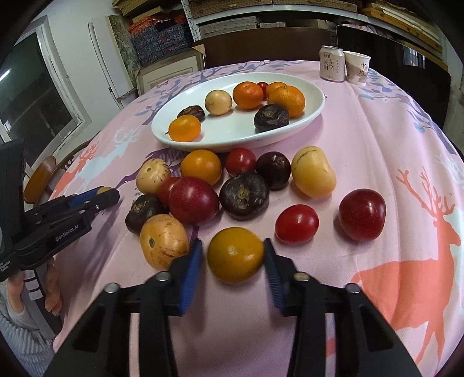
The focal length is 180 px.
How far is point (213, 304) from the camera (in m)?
0.11
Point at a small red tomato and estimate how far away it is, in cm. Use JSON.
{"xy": [297, 224], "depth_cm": 11.0}
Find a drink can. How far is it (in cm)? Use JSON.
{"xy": [326, 74], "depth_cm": 30.9}
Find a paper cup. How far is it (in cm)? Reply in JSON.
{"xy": [355, 77], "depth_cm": 28.3}
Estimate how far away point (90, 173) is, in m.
0.26
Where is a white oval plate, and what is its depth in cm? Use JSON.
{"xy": [229, 131], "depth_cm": 21.7}
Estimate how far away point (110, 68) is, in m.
0.87
